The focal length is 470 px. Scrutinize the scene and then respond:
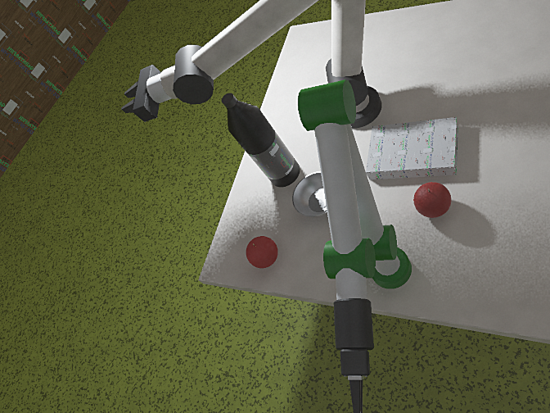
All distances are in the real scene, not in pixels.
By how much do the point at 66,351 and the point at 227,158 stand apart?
1.221m

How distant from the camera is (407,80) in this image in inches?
49.22

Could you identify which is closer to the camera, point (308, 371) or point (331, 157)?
point (331, 157)

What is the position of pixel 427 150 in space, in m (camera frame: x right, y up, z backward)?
(0.348, 0.128, -1.082)

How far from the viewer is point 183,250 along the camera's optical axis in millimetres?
2257

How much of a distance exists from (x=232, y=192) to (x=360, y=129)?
1.283 feet

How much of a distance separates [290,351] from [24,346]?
1487mm

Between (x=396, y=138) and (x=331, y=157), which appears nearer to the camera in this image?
(x=331, y=157)

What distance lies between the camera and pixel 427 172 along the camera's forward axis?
1.073m

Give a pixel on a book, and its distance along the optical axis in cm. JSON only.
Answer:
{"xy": [413, 149], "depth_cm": 109.9}

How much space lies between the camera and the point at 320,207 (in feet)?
3.837

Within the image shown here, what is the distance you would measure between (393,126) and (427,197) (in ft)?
0.808

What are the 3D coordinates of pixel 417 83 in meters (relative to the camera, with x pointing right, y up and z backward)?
(0.369, 0.320, -1.232)

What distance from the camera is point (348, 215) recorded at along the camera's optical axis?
75.8 centimetres

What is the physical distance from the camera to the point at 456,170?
1.063 meters

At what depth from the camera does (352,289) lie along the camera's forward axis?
0.766 m

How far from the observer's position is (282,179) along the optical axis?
4.032ft

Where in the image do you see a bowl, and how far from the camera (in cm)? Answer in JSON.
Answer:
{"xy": [310, 196], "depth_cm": 119.9}

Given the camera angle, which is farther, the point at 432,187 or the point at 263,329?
the point at 263,329

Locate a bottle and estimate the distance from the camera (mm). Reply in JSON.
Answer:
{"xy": [260, 141], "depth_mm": 1104}
